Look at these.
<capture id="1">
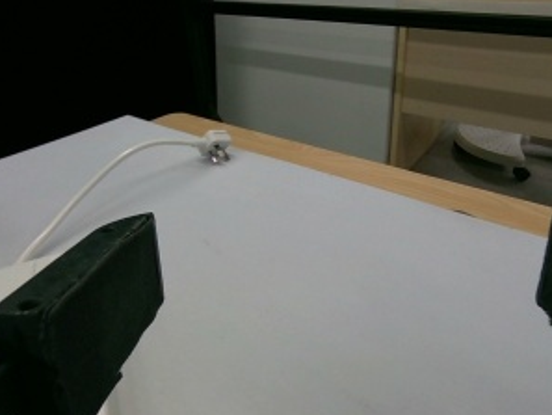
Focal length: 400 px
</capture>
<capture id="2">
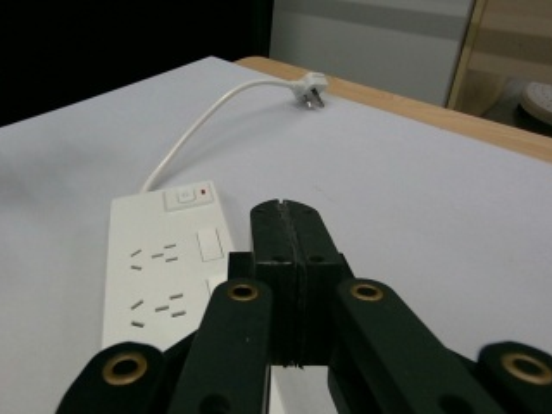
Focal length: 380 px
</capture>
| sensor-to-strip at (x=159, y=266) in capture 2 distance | 23.3 centimetres |
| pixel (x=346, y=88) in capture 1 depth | 148.4 centimetres |
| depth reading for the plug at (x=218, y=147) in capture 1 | 50.7 centimetres |
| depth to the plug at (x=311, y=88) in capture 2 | 44.5 centimetres |
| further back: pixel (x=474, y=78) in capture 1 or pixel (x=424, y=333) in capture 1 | pixel (x=474, y=78) in capture 1 |
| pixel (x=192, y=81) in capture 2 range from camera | 54.0 centimetres |
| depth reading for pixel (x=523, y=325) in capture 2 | 23.0 centimetres |
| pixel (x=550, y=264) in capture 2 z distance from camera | 26.6 centimetres |
